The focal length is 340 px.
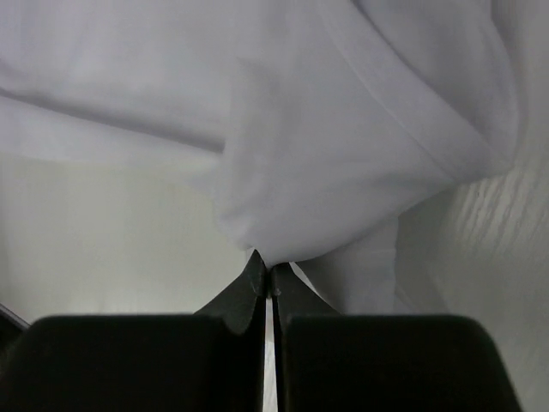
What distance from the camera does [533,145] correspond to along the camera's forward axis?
0.374ft

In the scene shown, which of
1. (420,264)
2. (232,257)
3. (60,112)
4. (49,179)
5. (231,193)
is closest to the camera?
(420,264)

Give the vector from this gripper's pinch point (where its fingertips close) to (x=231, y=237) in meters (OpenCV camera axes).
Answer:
(-0.019, -0.005, 0.023)

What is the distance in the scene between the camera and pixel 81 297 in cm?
27.0

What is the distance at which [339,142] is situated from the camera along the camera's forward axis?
0.14 m

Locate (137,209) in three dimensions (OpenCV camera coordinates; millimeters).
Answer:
(-86, 1, 212)

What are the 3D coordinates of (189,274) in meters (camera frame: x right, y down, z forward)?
(-0.052, 0.042, 0.207)

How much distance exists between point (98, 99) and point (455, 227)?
205 millimetres

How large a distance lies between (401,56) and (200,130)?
10.0 cm

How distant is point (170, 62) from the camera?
0.559ft

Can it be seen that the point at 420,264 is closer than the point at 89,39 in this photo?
Yes

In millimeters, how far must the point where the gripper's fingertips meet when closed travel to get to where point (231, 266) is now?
48

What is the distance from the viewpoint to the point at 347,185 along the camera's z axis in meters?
0.14

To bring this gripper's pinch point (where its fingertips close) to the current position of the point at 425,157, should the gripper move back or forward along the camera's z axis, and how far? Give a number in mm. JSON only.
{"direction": "back", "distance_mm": 25}

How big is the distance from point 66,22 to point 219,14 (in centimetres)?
10.9

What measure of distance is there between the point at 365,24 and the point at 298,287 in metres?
0.10

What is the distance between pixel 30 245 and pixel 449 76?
1.077 ft

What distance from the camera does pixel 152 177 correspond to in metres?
0.20

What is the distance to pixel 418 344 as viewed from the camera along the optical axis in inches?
1.28

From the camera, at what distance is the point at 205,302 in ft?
0.68

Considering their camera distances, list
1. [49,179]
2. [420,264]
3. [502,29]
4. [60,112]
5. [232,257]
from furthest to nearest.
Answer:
[49,179] → [60,112] → [232,257] → [420,264] → [502,29]

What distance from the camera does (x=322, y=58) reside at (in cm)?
13.4

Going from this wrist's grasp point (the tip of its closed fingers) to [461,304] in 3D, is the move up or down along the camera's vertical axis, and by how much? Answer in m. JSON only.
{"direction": "down", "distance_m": 0.020}

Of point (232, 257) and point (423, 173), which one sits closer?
point (423, 173)

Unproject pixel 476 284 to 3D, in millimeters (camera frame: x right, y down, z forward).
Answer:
(82, 31, 134)

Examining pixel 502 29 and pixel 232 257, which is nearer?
pixel 502 29

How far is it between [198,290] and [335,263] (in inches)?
3.84
